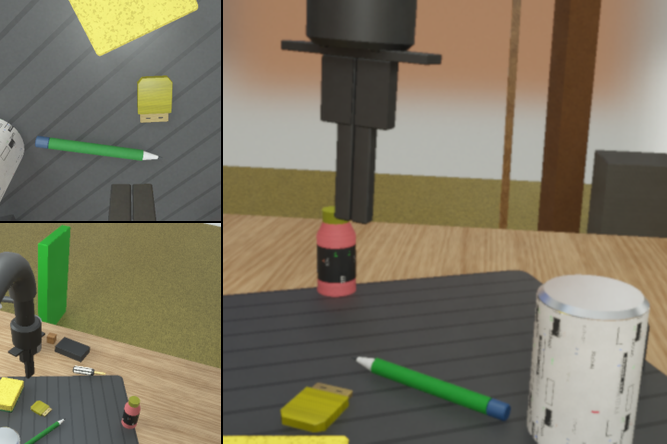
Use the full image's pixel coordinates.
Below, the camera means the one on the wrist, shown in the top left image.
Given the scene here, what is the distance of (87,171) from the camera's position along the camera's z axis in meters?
0.353

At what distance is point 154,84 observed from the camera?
0.295m

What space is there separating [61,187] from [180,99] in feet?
0.607

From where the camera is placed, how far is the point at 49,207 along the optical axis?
37.8 centimetres

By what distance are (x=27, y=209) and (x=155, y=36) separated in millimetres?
272

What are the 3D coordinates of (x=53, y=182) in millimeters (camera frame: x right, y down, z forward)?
(-71, 90, 361)

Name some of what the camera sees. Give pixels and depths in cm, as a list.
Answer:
- plug [154, 98]: 30.2 cm
- marker [94, 149]: 32.5 cm
- sponge [130, 1]: 24.2 cm

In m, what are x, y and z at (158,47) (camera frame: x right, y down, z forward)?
(0.049, -0.064, 0.288)

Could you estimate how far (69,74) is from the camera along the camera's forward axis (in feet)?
0.986

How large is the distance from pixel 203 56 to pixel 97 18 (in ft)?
0.389

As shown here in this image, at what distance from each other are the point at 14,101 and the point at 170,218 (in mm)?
254

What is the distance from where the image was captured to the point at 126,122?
32.4 cm

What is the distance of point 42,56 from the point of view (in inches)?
11.54

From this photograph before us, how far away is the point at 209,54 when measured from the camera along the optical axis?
29.0cm

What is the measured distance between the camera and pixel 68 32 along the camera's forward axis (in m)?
0.282
